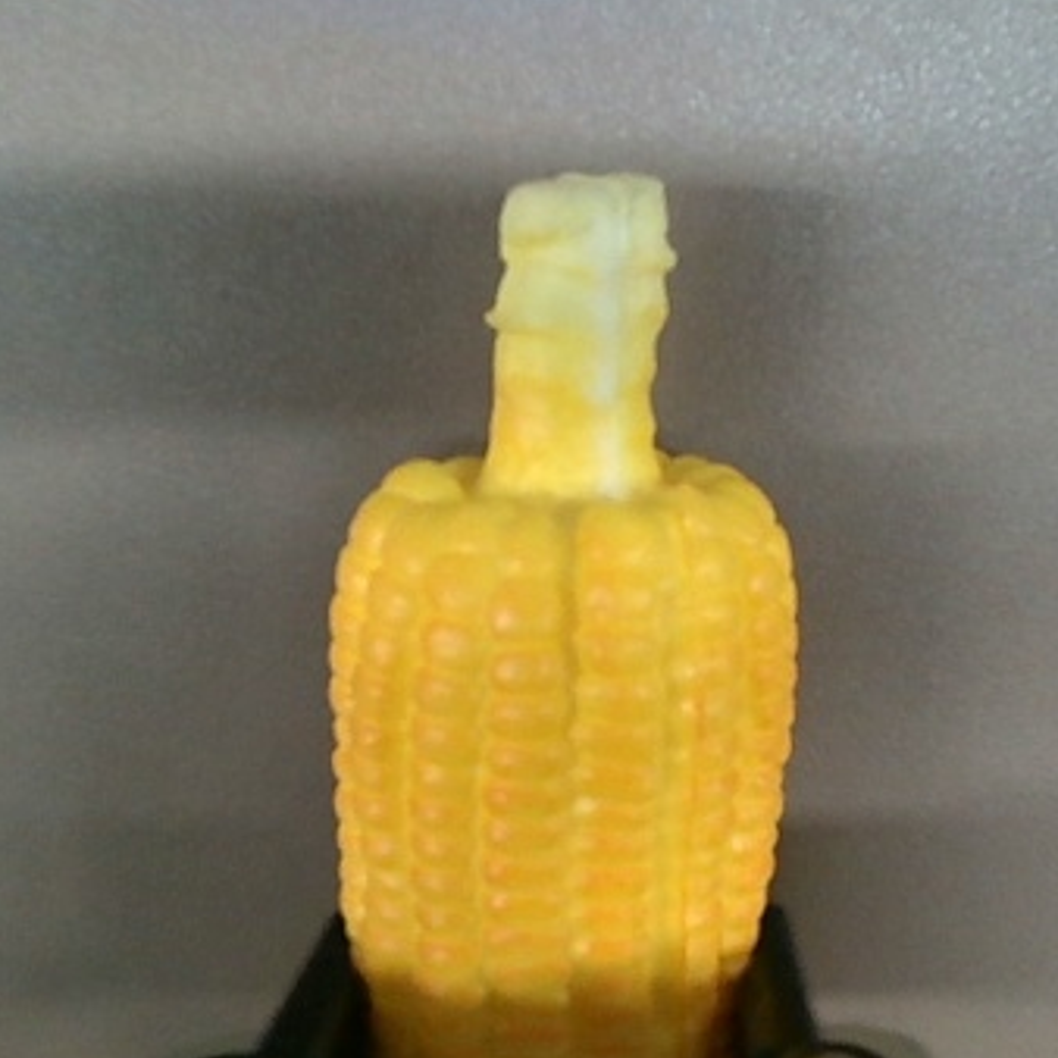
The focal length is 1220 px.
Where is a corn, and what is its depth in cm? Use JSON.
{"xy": [564, 633], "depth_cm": 11.9}
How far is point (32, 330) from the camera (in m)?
0.148
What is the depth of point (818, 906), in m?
0.167
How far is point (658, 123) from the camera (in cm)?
13.9
